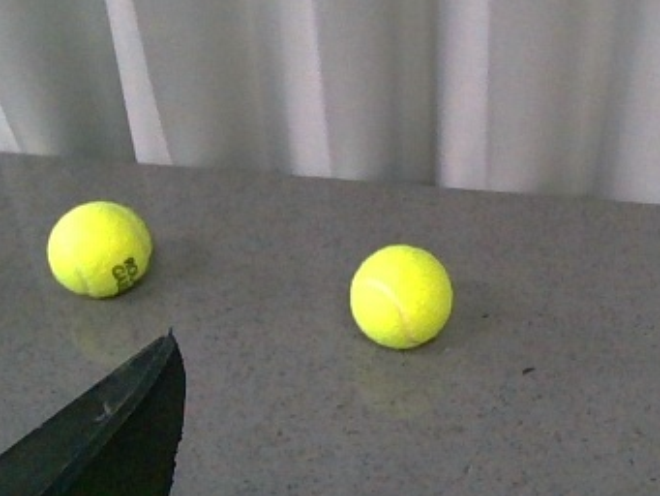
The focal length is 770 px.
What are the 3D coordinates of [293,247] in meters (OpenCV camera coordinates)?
(-0.029, -0.002, 0.647)

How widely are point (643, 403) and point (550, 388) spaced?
58 mm

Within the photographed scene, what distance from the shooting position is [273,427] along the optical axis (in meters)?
0.48

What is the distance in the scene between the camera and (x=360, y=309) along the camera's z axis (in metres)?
0.52

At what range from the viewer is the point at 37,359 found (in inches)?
21.73

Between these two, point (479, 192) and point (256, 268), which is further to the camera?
point (479, 192)

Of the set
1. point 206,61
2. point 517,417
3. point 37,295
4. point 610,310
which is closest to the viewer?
point 517,417

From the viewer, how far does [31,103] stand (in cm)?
77.8

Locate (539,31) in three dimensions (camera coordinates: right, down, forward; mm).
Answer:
(173, -180, 615)

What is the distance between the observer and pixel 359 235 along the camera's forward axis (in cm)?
65.6

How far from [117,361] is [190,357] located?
1.91 inches

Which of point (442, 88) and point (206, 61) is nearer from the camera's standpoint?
point (442, 88)

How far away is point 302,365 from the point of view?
20.72 inches

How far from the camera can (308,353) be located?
0.54 metres

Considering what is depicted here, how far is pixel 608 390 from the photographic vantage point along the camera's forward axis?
48.2 cm

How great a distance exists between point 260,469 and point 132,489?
1.244 feet

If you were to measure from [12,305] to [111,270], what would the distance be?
0.09 metres

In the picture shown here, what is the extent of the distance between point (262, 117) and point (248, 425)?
357mm

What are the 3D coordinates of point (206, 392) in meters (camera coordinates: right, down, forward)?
(-0.077, 0.091, 0.511)

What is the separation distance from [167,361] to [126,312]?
50.7cm

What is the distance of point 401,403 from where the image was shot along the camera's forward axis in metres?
0.49

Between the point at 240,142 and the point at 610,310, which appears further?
the point at 240,142

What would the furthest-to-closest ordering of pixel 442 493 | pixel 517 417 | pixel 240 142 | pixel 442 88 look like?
pixel 240 142 → pixel 442 88 → pixel 517 417 → pixel 442 493
